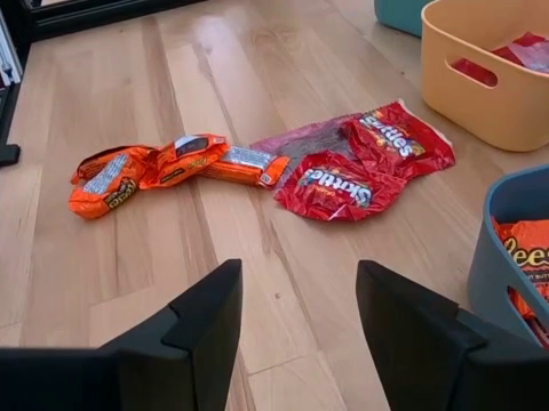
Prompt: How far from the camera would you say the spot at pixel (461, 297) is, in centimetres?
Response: Maybe 23.4 centimetres.

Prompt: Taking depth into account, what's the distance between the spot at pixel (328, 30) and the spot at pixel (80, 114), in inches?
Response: My estimate is 12.4 inches.

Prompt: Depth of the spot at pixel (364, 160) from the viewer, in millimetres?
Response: It's about 307 millimetres away.

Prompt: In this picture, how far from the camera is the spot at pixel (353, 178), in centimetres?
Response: Maybe 29.2 centimetres.

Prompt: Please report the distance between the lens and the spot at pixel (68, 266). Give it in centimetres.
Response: 27.8 centimetres or so.

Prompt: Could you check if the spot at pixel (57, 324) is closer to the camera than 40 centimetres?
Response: Yes.

